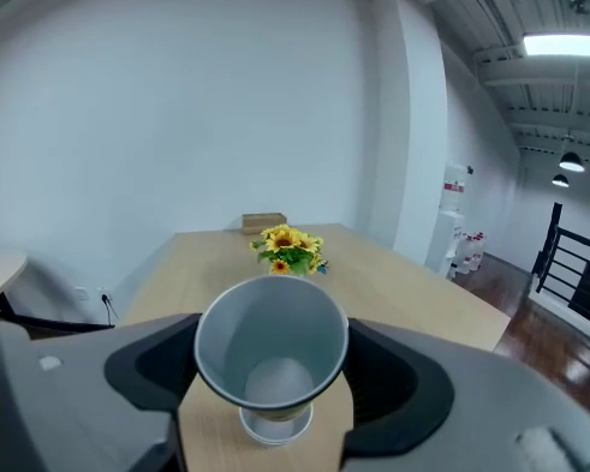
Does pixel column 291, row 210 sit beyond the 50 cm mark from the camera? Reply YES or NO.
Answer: YES.
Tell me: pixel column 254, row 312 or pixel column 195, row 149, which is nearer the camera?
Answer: Pixel column 254, row 312.
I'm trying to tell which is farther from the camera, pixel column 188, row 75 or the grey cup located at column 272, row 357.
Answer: Pixel column 188, row 75.
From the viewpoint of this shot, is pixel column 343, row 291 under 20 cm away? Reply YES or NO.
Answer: NO.
